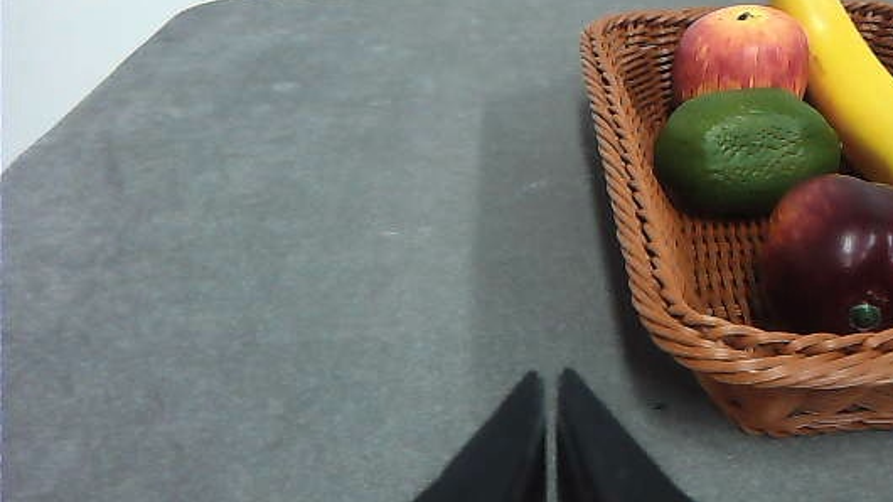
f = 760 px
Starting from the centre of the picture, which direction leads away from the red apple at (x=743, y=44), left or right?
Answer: left
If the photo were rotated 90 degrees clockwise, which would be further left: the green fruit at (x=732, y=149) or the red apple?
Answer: the green fruit
